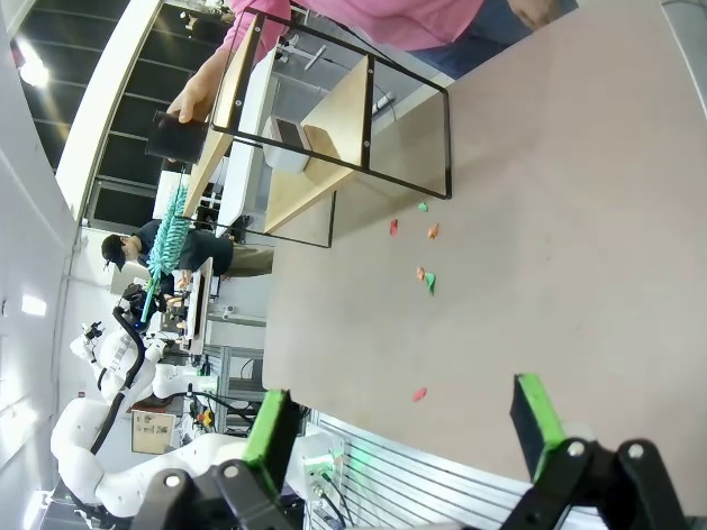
Compare the surface at (x=494, y=489) with the surface at (x=651, y=26): which one is closer to the camera?
The surface at (x=651, y=26) is closer.

Would you say the surface at (x=486, y=274) is behind the surface at (x=346, y=363), depth-wise, from the camera's view?
no

How far are the surface at (x=656, y=336) and the surface at (x=651, y=26) from each other? Give it in cm. Roughly is fine.
The distance is about 34 centimeters.

Please identify which of the surface at (x=656, y=336) and the surface at (x=368, y=343) is nearest the camera.
That would be the surface at (x=656, y=336).

